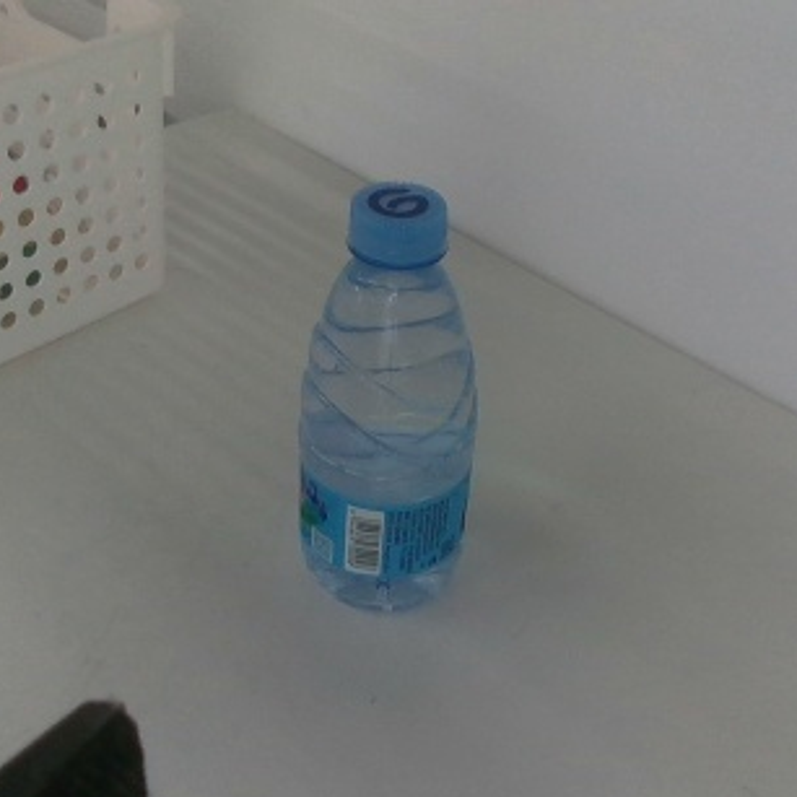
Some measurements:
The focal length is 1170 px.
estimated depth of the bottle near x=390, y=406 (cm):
39.9
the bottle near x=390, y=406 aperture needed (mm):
61
